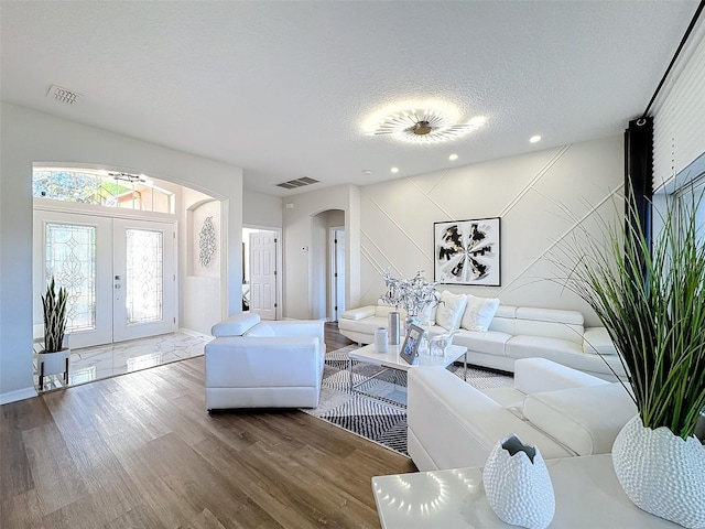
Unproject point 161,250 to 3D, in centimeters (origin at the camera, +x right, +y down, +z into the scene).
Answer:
(-340, -25, 535)

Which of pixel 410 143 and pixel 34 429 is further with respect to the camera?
pixel 410 143

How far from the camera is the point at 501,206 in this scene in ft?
14.1

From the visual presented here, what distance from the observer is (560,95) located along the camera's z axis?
2.64 metres

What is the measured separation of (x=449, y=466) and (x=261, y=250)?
632cm

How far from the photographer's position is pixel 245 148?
385 cm

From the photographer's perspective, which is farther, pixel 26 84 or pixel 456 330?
pixel 456 330

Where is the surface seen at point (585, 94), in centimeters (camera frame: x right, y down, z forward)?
(203, -148, 262)

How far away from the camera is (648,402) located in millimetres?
752

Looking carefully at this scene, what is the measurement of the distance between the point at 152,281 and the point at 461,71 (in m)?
5.54

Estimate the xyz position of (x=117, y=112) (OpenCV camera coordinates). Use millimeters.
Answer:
(-2287, -1473, 2922)

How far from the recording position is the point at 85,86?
2490mm

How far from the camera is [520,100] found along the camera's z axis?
273 centimetres

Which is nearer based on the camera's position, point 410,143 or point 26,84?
point 26,84

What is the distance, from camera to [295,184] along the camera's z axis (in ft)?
18.4

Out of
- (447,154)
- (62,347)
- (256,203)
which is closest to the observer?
(62,347)

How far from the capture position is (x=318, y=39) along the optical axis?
78.0 inches

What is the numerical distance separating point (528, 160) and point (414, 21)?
9.92 ft

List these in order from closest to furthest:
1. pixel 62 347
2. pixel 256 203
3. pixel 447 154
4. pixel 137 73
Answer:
pixel 137 73, pixel 62 347, pixel 447 154, pixel 256 203

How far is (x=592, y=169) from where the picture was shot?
3664mm

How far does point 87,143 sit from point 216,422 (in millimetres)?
3174

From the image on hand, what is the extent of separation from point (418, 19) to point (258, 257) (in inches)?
236

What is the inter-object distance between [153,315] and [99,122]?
3296mm
